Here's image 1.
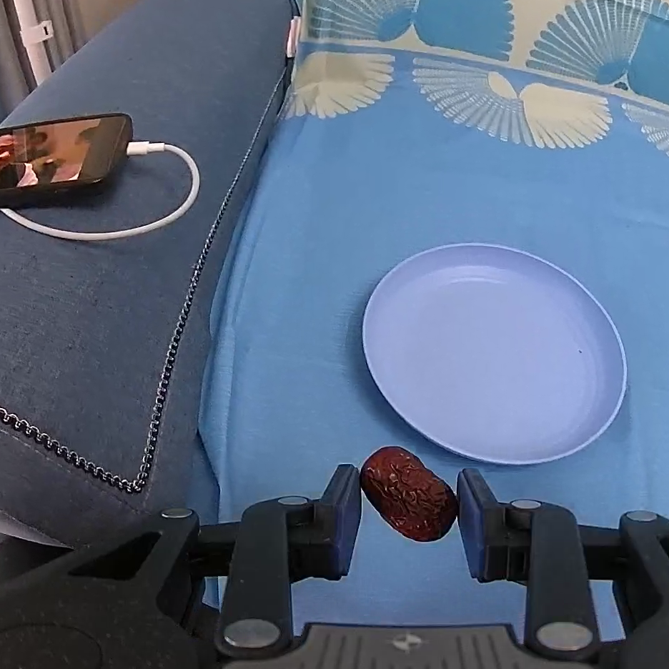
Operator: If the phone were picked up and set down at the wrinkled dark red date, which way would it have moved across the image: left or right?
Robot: Right
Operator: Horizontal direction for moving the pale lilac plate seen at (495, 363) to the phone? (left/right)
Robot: Left
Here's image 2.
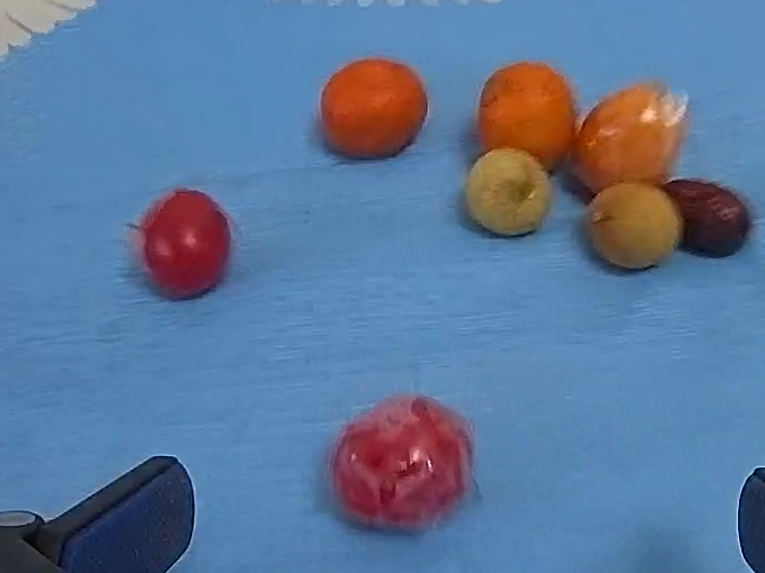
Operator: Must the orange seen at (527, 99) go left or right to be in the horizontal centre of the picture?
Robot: Left
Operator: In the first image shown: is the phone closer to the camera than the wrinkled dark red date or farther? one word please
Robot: Farther
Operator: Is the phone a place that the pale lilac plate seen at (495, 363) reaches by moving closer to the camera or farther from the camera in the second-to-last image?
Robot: Closer
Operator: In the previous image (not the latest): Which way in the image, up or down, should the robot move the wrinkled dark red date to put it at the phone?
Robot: Up
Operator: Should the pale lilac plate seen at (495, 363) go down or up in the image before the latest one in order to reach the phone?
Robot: Up
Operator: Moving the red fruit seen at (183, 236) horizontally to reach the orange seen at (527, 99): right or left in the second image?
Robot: Right
